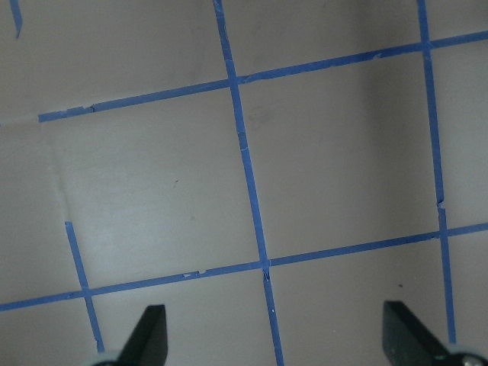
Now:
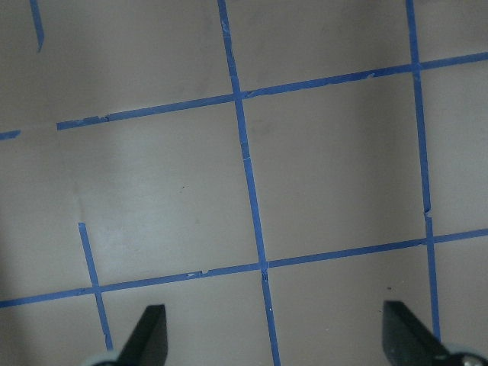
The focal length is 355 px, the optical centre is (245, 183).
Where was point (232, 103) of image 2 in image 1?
[228, 89]
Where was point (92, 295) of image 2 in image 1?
[82, 299]
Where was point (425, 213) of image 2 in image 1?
[438, 204]
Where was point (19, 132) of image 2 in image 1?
[0, 125]
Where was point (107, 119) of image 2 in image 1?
[92, 109]
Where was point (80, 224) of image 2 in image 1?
[66, 223]
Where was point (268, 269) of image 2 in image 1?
[270, 268]
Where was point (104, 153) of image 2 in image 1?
[90, 146]
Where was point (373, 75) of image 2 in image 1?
[379, 55]
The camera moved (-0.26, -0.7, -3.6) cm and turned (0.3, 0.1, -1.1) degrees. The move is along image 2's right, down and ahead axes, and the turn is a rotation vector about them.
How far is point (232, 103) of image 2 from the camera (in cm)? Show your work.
In image 1: (228, 89)
Lens distortion: small
Corrected for the turn = (228, 89) rotated by (-0.3, -0.1, 1.1) degrees = (229, 91)
Shift in y = 91 − 103 = -12 px
Pixels from centre = 91 − 183 = -92 px
Depth = (focal length × move down − pixels from centre × move ahead) ÷ shift = (355 × (-0.7) − (-92) × (-3.6)) ÷ (-12) = (-248.5 − 331.2) ÷ (-12) = -579.7 ÷ (-12) = 48.3 cm
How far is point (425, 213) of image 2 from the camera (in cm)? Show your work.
In image 1: (438, 204)
Lens distortion: small
Corrected for the turn = (438, 204) rotated by (-0.3, -0.1, 1.1) degrees = (437, 210)
Shift in x = 437 − 425 = 12 px
Pixels from centre = 437 − 245 = 192 px
Depth = (focal length × move right − pixels from centre × move ahead) ÷ shift = (355 × (-0.26) − 192 × (-3.6)) ÷ 12 = (-92.3 − (-691.2)) ÷ 12 = 598.9 ÷ 12 = 49.9 cm
